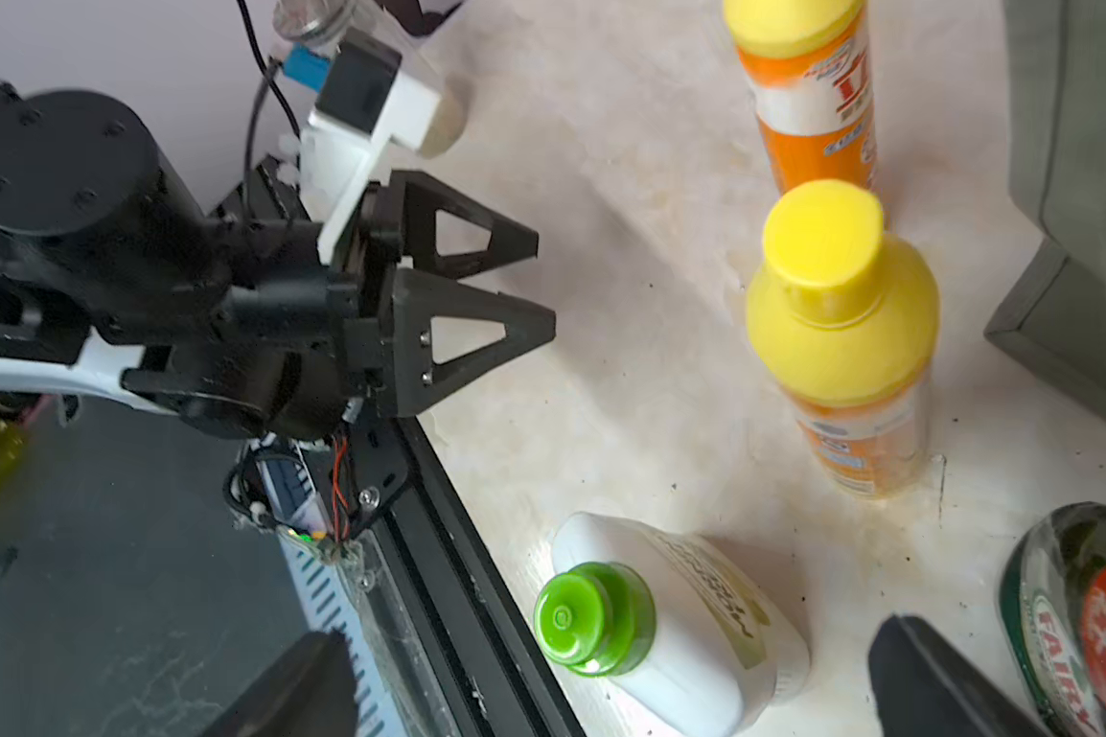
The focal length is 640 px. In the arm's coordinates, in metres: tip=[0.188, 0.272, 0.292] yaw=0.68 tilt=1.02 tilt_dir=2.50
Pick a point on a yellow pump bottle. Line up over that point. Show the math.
Yellow pump bottle: at (844, 287)
Going straight down, the gripper lands at: (827, 677)
Gap right in the picture: about 0.040 m
Gap up in the picture: about 0.076 m
Picture right, in the arm's axes = (cos(yaw), sin(yaw)) = (cos(0.68), sin(0.68)) = (0.778, 0.629)
Picture up, in the arm's axes = (-sin(yaw), cos(yaw)) = (-0.629, 0.778)
Move = gap right * picture right + gap up * picture up = 0.040 * (0.778, 0.629) + 0.076 * (-0.629, 0.778) = (-0.017, 0.084) m
New position = tip + move = (0.188, 0.272) + (-0.017, 0.084) = (0.171, 0.356) m
Length of the move = sqrt((-0.017)^2 + 0.084^2) = 0.086 m
Lined up before moving (within 0.02 m)? 0.086 >= 0.02, so no
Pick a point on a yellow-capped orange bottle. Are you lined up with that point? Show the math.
Yellow-capped orange bottle: at (794, 4)
Going straight down, the gripper lands at: (827, 677)
Gap right in the picture: about 0.039 m (measured parallel to the ground, though from here the point appears left of the landing spot)
Gap up in the picture: about 0.198 m
Picture right, in the arm's axes = (cos(yaw), sin(yaw)) = (cos(0.68), sin(0.68)) = (0.778, 0.629)
Picture up, in the arm's axes = (-sin(yaw), cos(yaw)) = (-0.629, 0.778)
Move = gap right * picture right + gap up * picture up = 0.039 * (0.778, 0.629) + 0.198 * (-0.629, 0.778) = (-0.094, 0.179) m
New position = tip + move = (0.188, 0.272) + (-0.094, 0.179) = (0.094, 0.451) m
Length of the move = sqrt((-0.094)^2 + 0.179^2) = 0.202 m
Lined up (within 0.02 m)? 0.202 >= 0.02, so no
